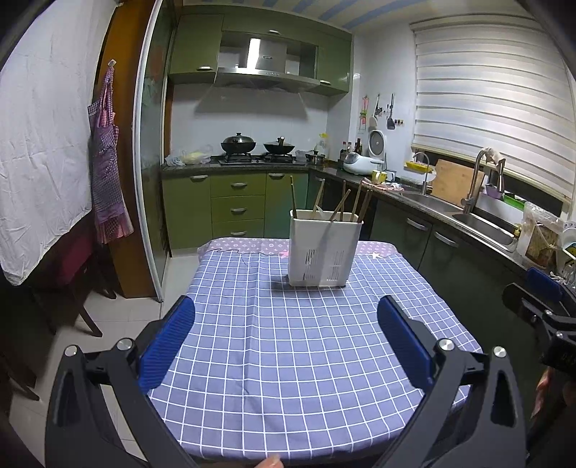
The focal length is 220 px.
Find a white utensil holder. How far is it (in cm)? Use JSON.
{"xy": [323, 246], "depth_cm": 44.0}
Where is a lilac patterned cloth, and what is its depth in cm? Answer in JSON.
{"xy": [238, 244], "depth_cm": 64.9}
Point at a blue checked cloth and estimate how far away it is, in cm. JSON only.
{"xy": [298, 374], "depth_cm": 28.2}
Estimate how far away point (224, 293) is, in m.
0.443
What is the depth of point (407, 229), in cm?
101.5
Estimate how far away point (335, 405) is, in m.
0.232
